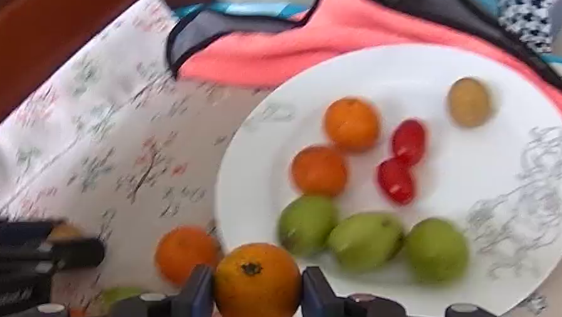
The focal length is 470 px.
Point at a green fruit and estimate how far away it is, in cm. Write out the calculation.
Location: (308, 219)
Endpoints: (282, 210), (328, 235)
Size in pixels = √((328 - 282)² + (235 - 210)²) = 52 px
Actual size ≈ 2.6 cm
Depth = focal length × actual size / size in pixels = 470 × 2.6 / 52 = 23.5 cm
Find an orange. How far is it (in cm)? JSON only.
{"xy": [259, 287], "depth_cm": 13.4}
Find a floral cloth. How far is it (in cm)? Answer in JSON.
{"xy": [116, 148], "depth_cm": 35.2}
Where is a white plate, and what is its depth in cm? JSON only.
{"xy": [506, 179], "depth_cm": 22.4}
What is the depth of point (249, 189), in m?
0.267
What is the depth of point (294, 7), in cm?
43.9
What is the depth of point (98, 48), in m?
0.405
